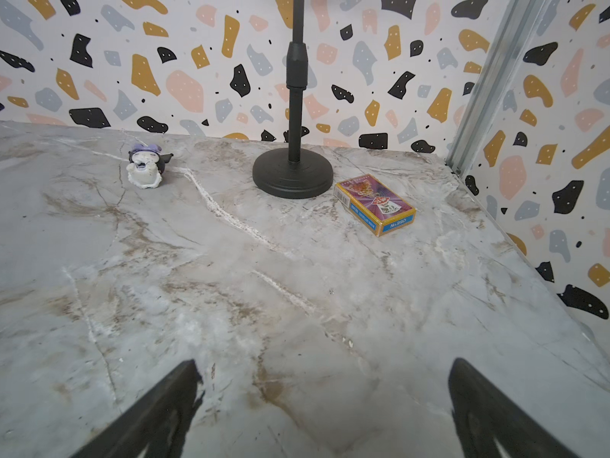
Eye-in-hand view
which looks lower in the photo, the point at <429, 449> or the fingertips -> the point at <429, 449>
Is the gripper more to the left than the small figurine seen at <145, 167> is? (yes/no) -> no
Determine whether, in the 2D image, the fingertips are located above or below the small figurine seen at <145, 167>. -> below
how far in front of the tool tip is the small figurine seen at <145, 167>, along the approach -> 23.6 centimeters
